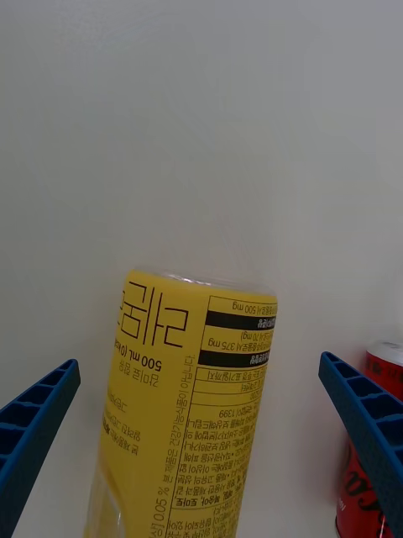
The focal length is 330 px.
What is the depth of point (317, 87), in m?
0.179
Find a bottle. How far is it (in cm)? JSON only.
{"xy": [193, 420], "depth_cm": 10.9}
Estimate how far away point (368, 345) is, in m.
0.192
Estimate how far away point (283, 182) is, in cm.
17.8
